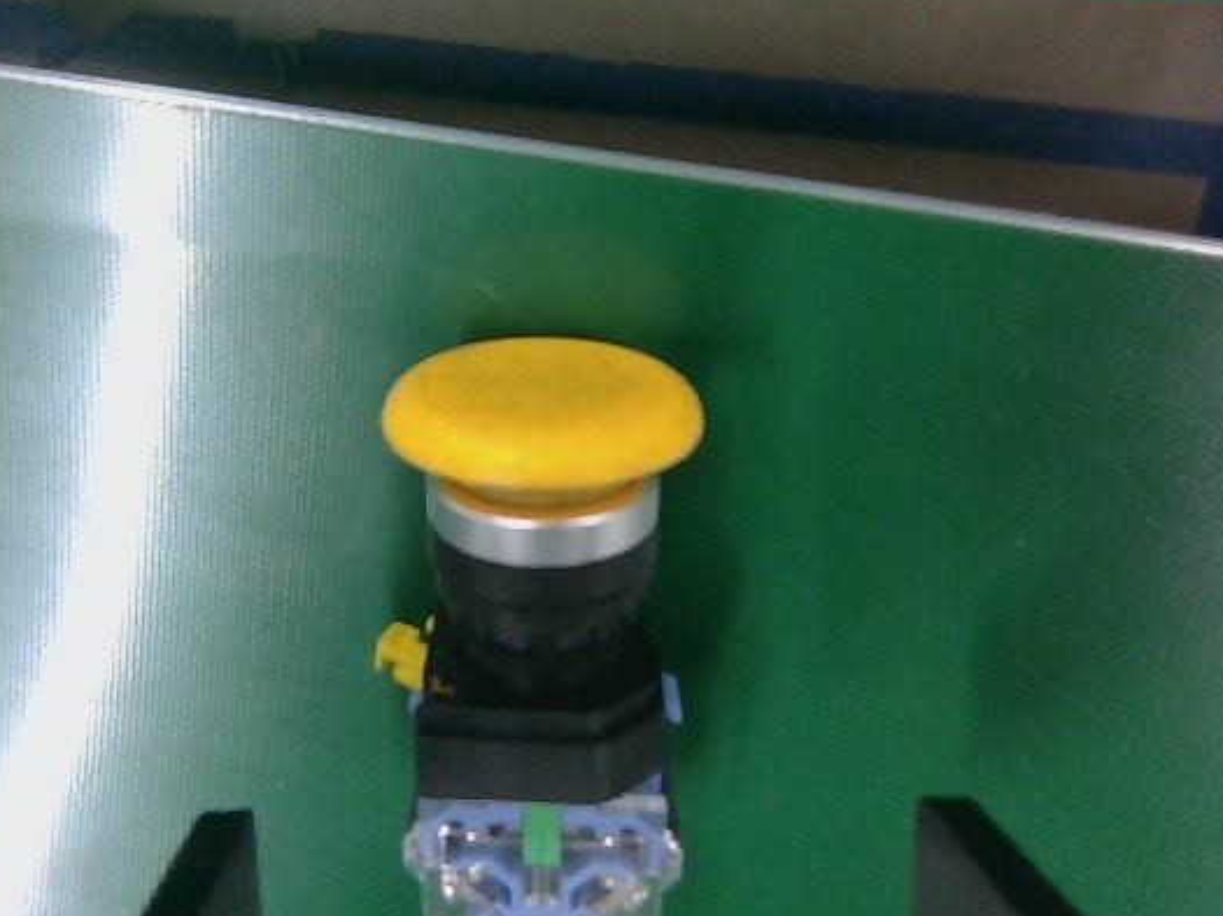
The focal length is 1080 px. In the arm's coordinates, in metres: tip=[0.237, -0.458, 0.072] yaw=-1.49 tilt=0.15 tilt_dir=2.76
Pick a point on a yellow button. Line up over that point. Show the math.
Yellow button: at (536, 420)
Going straight down, the gripper lands at: (578, 828)
Gap right in the picture ~ -0.005 m
Gap up in the picture ~ 0.065 m
Picture right, in the arm's axes = (cos(yaw), sin(yaw)) = (cos(-1.49), sin(-1.49)) = (0.081, -0.997)
Picture up, in the arm's axes = (-sin(yaw), cos(yaw)) = (0.997, 0.081)
Move = gap right * picture right + gap up * picture up = -0.005 * (0.081, -0.997) + 0.065 * (0.997, 0.081) = (0.064, 0.010) m
Target = tip + move = (0.237, -0.458) + (0.064, 0.010) = (0.301, -0.448) m
Length of the move = sqrt(0.064**2 + 0.010**2) = 0.065 m
Lined up to begin with (within 0.02 m)? 0.065 >= 0.02, so no
